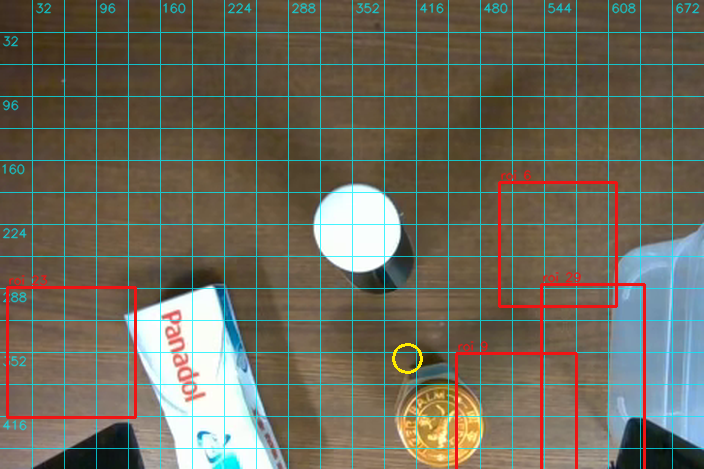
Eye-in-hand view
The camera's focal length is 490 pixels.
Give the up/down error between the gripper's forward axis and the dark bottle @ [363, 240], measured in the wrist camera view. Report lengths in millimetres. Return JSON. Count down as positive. {"down_mm": -7}
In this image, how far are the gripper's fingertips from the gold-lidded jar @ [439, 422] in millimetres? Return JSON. {"estimate_mm": 137}
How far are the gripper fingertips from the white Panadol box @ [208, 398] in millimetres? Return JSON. {"estimate_mm": 179}
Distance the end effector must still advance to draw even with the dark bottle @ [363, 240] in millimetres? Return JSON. {"estimate_mm": 90}
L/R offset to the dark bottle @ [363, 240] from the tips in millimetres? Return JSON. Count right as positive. {"right_mm": -6}
